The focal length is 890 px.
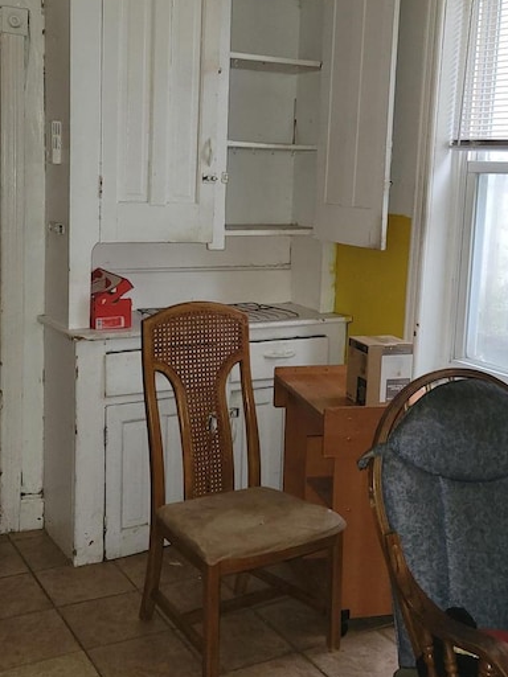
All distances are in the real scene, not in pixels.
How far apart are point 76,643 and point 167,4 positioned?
233 centimetres

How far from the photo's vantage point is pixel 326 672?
2.84 meters

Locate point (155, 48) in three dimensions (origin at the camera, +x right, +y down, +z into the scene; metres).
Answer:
(-0.38, -1.11, 3.38)

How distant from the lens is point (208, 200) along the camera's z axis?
3.56m

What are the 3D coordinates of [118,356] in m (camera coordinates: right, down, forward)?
(-0.53, 0.07, 3.47)

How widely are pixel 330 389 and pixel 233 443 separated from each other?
2.05 ft

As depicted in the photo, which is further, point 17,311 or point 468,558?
point 17,311

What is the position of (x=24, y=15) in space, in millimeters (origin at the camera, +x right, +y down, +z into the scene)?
(-903, -1274, 3488)

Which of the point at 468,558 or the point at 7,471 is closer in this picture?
the point at 468,558

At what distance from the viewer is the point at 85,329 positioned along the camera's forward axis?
11.4ft

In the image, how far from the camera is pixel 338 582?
2.91 metres

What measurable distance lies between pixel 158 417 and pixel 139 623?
73cm

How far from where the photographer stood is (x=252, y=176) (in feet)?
13.3

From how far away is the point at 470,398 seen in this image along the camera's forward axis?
2287mm

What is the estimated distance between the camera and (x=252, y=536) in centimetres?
271

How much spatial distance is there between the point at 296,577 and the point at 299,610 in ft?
0.43

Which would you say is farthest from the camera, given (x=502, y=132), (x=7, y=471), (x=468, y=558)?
(x=7, y=471)

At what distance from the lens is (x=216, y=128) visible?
3522 mm

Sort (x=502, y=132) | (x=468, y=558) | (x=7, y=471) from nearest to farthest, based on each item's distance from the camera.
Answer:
(x=468, y=558)
(x=502, y=132)
(x=7, y=471)

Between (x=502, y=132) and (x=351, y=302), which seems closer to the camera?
(x=502, y=132)

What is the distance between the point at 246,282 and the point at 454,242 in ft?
3.55

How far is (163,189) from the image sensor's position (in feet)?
11.5

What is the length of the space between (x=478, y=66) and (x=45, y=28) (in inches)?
66.7
